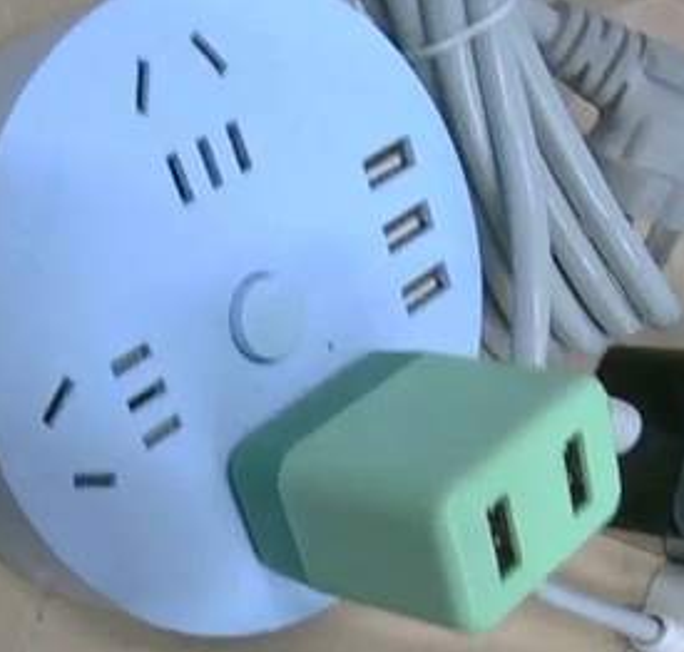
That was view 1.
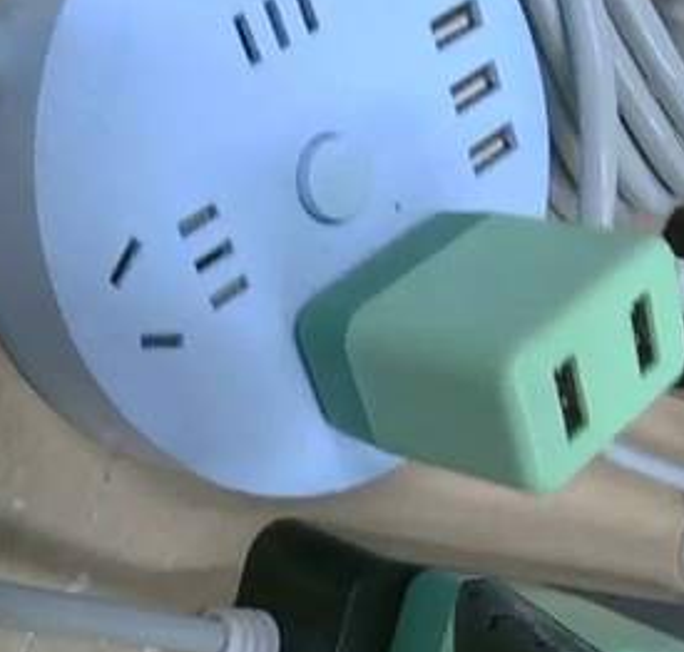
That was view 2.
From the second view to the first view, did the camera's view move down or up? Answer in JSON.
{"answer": "up"}
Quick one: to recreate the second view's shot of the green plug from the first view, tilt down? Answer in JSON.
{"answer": "yes"}
